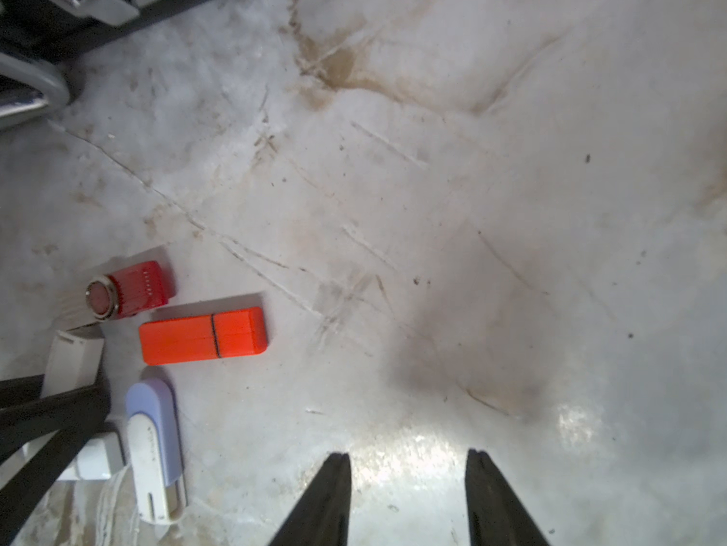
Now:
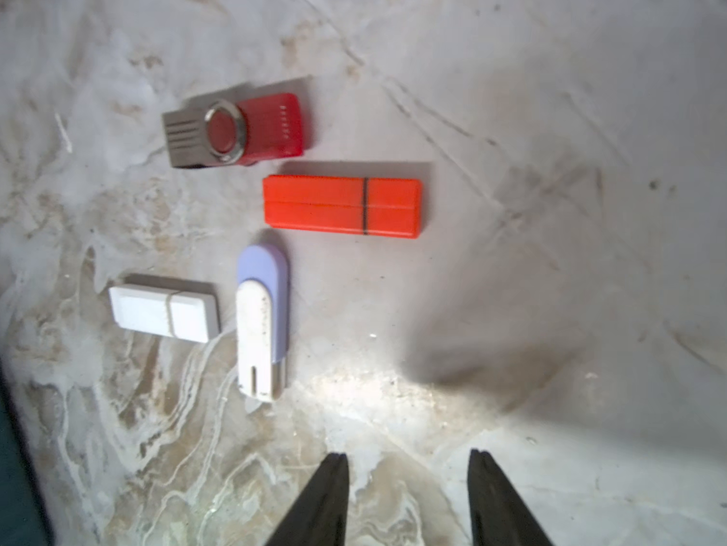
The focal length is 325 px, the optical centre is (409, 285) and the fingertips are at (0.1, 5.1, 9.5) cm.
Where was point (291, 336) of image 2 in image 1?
[185, 455]
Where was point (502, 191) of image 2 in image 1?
[318, 304]
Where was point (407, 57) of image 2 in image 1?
[233, 219]
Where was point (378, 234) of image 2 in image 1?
[229, 356]
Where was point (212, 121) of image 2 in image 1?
[89, 291]
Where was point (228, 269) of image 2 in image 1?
[126, 405]
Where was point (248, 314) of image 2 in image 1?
[138, 445]
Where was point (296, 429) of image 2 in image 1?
[203, 545]
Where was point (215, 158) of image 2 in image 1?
[96, 318]
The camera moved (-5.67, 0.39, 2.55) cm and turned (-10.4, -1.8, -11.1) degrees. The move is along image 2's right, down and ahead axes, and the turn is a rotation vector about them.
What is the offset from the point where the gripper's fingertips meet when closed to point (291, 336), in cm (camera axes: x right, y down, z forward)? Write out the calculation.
Same point in image 1: (185, 455)
Lens distortion: small
With the camera's turn undone = (185, 455) rotated by (10.4, 1.8, 11.1) degrees = (192, 343)
Shift in x = 192 - 291 = -99 px
Pixels from centre = 192 - 409 = -217 px
Depth = (focal length * move right - pixels from centre * move ahead) / shift = (325 * (-5.67) - (-217) * 2.55) / (-99) = (-1842.75 - (-553.35)) / (-99) = -1289.4 / (-99) = 13.0 cm
Right of the camera = (x - centre x) * depth / focal length = (291 - 409) * 13.0 / 325 = -4.7 cm
Down from the camera = (y - centre y) * depth / focal length = (336 - 285) * 13.0 / 325 = 2.0 cm
Offset = (right, down, depth) - fingertips = (-4.7, 2.0, 13.0) - (0.1, 5.1, 9.5) = (-4.8, -3.1, 3.5) cm
Between the fingers? no
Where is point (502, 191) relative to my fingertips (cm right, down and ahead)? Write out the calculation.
Same point in image 1: (318, 304)
Lens distortion: small
With the camera's turn undone = (318, 304) rotated by (10.4, 1.8, 11.1) degrees = (332, 228)
Shift in x = 332 - 502 = -170 px
Pixels from centre = 332 - 409 = -77 px
Depth = (focal length * move right - pixels from centre * move ahead) / shift = (325 * (-5.67) - (-77) * 2.55) / (-170) = (-1842.75 - (-196.35)) / (-170) = -1646.4 / (-170) = 9.7 cm
Right of the camera ~ 2.8 cm
Down from the camera ~ -2.6 cm
Offset = (right, down, depth) - fingertips = (2.8, -2.6, 9.7) - (0.1, 5.1, 9.5) = (2.7, -7.7, 0.2) cm
Between the fingers? no
